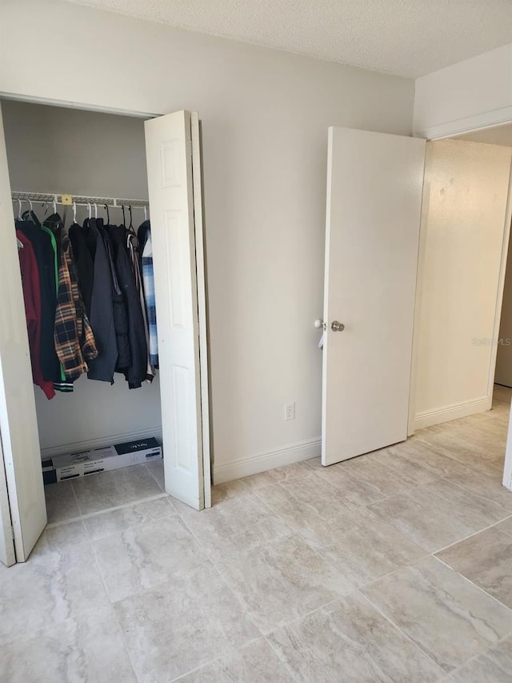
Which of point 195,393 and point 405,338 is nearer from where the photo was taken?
point 195,393

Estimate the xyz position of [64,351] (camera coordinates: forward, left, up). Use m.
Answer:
(2.49, 1.05, -0.05)

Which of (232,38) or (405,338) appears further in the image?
(405,338)

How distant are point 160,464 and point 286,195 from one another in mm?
1913

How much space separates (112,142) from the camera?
9.45ft

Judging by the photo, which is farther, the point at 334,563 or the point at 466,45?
the point at 466,45

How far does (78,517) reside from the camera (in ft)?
8.03

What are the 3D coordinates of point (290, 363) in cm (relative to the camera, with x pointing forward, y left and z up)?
(292, -22, -14)

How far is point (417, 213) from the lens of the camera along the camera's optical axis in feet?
9.94

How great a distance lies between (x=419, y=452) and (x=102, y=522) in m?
2.14

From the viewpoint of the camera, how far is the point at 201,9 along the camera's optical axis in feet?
6.82

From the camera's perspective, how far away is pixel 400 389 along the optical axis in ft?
10.6

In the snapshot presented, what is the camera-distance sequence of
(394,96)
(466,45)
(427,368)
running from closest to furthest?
(466,45) < (394,96) < (427,368)

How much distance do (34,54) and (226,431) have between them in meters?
2.11

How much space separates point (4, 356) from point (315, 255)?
183cm

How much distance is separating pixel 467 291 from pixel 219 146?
229cm

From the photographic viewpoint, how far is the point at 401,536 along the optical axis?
228cm

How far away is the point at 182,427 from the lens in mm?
2508

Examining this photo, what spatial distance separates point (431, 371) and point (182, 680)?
9.08 ft

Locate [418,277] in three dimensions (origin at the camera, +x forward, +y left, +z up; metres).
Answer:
(3.19, -1.14, 0.45)

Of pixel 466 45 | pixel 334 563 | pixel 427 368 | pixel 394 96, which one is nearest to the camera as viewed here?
pixel 334 563

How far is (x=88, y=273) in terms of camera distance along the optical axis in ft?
8.70

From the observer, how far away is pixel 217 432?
273 centimetres
